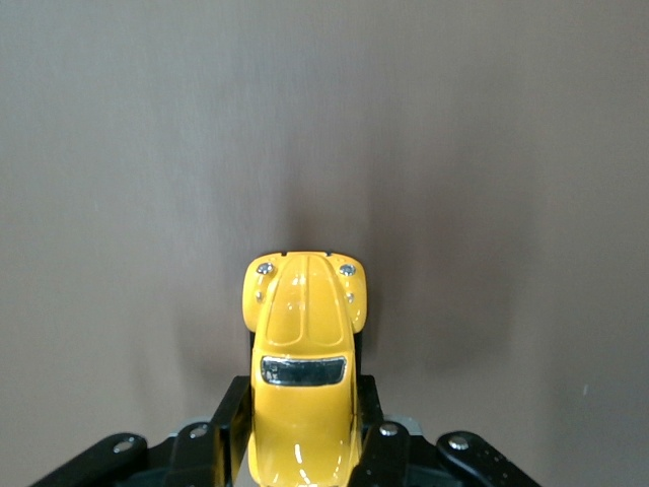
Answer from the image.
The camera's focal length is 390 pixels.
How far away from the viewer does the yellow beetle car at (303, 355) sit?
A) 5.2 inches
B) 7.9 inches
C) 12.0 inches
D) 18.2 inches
A

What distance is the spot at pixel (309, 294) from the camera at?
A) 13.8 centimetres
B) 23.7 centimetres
A

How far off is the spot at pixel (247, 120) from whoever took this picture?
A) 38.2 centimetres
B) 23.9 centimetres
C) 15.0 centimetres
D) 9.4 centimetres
C

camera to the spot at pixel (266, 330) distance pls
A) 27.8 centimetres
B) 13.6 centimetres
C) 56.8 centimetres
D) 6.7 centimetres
B

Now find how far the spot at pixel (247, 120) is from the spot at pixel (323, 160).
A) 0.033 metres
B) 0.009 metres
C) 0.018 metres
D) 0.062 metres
A

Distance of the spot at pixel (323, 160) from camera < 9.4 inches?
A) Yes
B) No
A

